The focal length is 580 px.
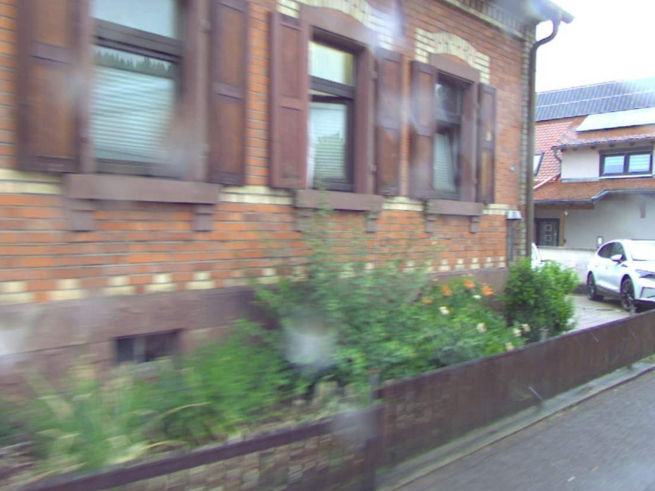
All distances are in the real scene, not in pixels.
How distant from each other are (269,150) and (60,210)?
2063mm

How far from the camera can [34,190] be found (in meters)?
3.66

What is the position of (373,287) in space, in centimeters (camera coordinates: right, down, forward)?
(36, 33, 490)

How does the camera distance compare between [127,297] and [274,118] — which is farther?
[274,118]

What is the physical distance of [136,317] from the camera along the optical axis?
421cm

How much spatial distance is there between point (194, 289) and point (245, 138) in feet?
4.37

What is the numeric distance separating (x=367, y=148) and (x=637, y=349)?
139 inches

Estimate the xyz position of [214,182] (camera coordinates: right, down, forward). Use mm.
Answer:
(-928, -502, 4728)

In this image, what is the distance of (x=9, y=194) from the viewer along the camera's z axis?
352cm

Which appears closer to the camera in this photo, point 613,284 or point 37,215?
point 37,215

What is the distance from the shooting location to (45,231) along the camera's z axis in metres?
3.71

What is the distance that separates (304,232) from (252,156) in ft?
2.60

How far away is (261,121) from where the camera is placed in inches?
204

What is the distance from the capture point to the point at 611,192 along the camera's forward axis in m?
23.7

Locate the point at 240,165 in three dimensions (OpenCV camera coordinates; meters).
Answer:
(-0.75, -0.66, 4.94)

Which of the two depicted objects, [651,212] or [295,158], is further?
[651,212]

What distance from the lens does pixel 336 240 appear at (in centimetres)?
534

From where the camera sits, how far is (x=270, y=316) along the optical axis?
5.17 metres

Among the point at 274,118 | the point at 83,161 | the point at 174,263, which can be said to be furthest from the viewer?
the point at 274,118

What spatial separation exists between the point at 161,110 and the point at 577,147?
2353 cm

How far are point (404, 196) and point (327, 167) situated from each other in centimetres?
106

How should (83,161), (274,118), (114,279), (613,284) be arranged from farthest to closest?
1. (613,284)
2. (274,118)
3. (114,279)
4. (83,161)

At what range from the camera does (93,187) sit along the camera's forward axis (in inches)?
152
